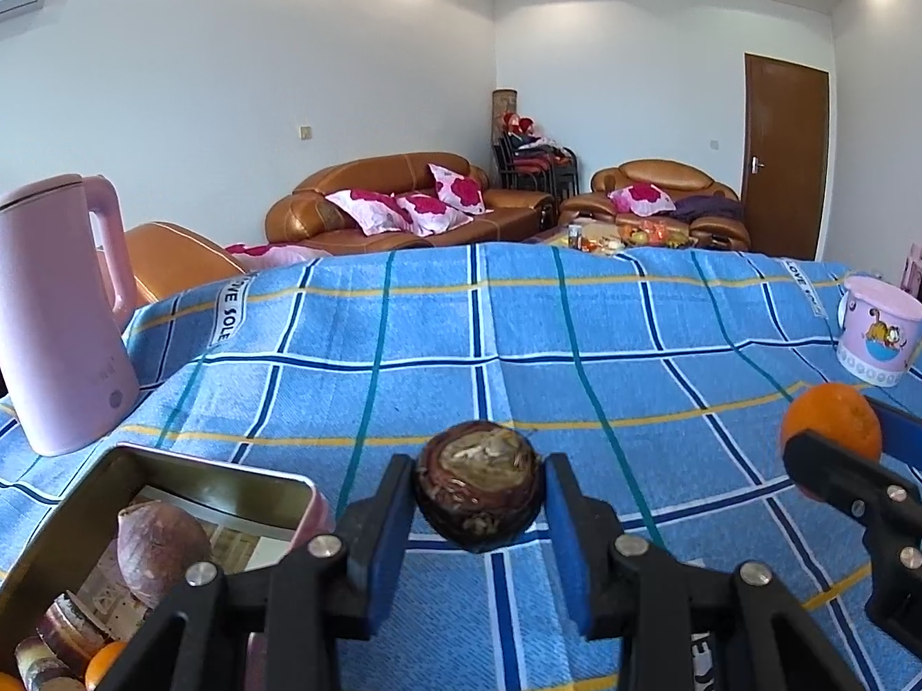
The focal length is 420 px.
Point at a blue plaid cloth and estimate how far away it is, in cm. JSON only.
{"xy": [661, 368], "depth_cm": 31.2}
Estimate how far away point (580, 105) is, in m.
3.59
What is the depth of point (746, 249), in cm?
259.7
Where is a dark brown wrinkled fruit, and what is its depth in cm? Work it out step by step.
Pixel: (481, 480)
Endpoints: (423, 514), (537, 456)
Size in the image = √((537 - 423)² + (514 - 456)²) = 128 px
Actual size ≈ 3.5 cm
Depth = focal length × actual size / size in the image = 420 × 3.5 / 128 = 11.5 cm
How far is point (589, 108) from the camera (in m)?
3.56
